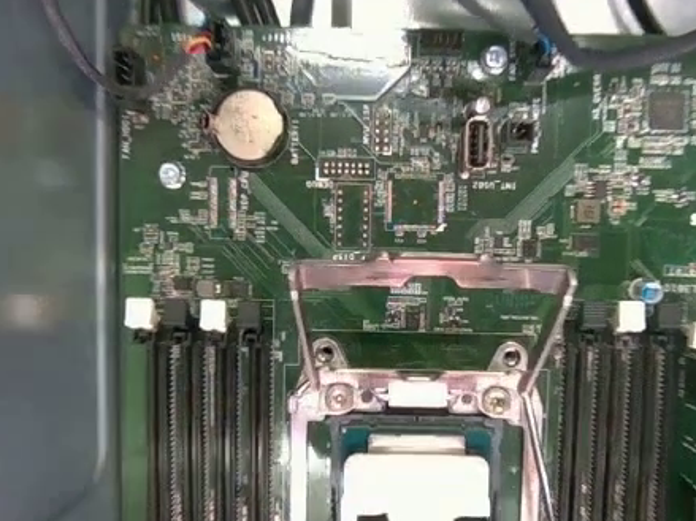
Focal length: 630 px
How much distance lies between the cpu near x=413, y=488 and the motherboard socket near x=308, y=439, point to point (mm)?
Answer:
35 millimeters
Find the distance between the cpu near x=413, y=488 and the camera. Use mm.
Answer:
181 millimeters
Guess how far the motherboard socket near x=308, y=439 is from the lens. Use mm.
Answer:
191 millimeters
In this photo, does the spot at x=254, y=289 lie less than 310 millimeters from the point the shot was taken from? Return a boolean.
Answer:
true
Compute the depth of the spot at x=217, y=246 in camera coordinates. Use mm.
Answer:
195 millimeters
